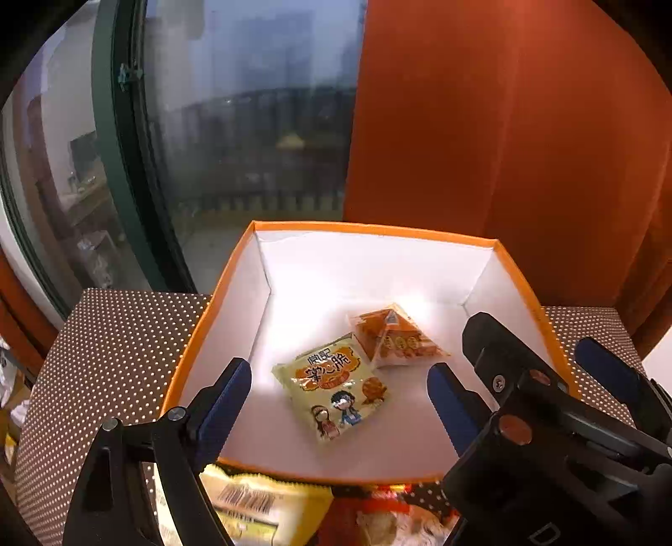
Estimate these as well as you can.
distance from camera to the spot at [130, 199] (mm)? 329 mm
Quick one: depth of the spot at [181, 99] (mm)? 271 mm
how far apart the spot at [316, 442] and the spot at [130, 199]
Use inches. 19.0 in
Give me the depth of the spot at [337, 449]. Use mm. 203 mm
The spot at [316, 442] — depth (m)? 0.207 m
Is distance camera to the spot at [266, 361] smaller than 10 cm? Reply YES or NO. NO
